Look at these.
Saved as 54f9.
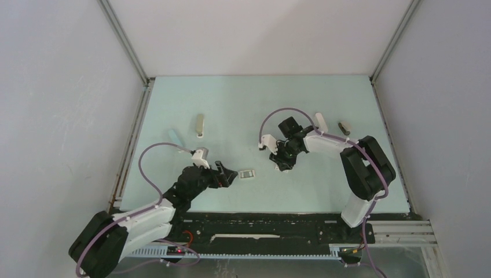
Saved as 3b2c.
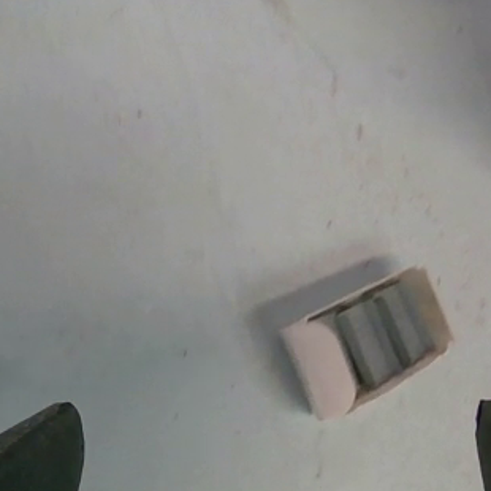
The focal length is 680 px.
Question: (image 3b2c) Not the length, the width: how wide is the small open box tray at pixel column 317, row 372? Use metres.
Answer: 0.033m

